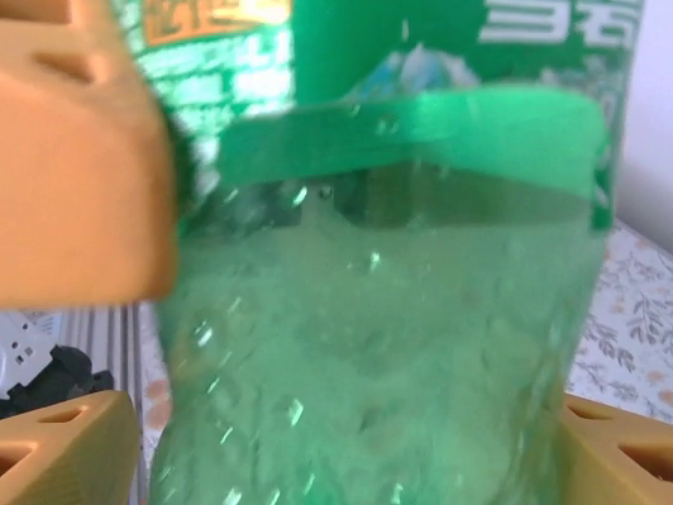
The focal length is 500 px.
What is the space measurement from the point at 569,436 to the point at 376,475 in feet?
0.106

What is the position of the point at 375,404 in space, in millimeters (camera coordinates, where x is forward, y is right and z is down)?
(62, 5, 19)

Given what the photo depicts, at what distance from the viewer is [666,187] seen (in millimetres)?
705

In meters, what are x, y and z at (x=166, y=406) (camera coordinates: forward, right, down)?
(0.597, -0.205, 0.185)

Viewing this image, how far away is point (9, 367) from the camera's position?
443mm

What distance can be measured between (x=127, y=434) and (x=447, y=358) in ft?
0.204

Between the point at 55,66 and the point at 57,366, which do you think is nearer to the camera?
the point at 55,66

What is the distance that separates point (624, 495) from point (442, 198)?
44 millimetres

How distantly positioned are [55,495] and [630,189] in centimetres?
85.8

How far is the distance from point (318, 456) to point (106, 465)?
4.2 centimetres

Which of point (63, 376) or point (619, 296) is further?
point (619, 296)

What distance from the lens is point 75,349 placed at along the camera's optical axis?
524 millimetres

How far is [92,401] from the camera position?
8.5 cm

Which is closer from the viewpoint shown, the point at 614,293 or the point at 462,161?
the point at 462,161

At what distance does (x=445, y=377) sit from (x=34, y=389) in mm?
516

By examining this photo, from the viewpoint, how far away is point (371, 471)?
0.207ft

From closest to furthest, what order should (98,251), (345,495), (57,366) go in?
1. (98,251)
2. (345,495)
3. (57,366)

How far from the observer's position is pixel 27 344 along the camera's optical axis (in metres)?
0.461

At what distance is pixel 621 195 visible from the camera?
2.573ft

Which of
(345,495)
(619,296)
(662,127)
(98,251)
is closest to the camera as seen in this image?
(98,251)

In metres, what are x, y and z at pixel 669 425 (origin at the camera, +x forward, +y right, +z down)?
(0.078, 0.051, 0.026)

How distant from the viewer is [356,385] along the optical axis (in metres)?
0.062

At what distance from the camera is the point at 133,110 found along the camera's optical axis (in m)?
0.043
